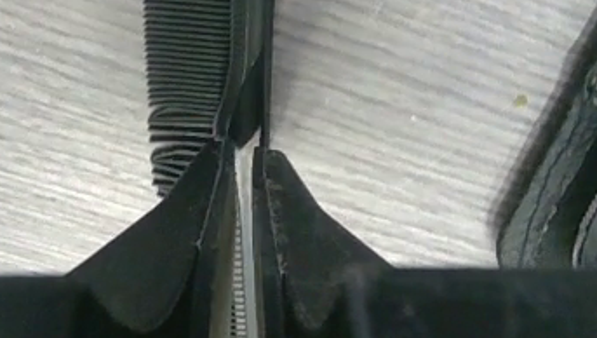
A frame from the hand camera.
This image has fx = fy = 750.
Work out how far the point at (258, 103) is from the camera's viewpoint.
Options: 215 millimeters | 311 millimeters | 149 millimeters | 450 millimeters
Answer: 149 millimeters
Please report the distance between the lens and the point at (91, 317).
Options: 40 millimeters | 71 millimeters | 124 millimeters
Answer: 40 millimeters
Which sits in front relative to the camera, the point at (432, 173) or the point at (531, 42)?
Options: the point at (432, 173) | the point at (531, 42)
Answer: the point at (531, 42)
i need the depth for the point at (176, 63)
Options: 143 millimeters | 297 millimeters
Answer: 143 millimeters
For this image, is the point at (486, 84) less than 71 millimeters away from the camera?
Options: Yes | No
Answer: No
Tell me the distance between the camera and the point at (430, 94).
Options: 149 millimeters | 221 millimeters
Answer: 149 millimeters
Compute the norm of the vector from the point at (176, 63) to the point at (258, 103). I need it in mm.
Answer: 18 millimeters
